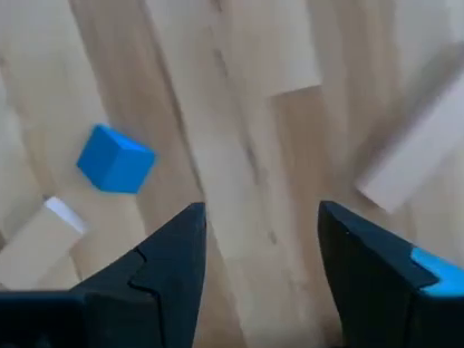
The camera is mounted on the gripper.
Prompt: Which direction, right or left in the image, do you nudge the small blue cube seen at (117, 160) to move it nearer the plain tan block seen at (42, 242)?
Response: left

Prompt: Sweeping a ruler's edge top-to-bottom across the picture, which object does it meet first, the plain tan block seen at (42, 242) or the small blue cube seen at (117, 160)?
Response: the small blue cube

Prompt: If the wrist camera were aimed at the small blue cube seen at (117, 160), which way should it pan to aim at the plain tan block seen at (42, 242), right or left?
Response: left

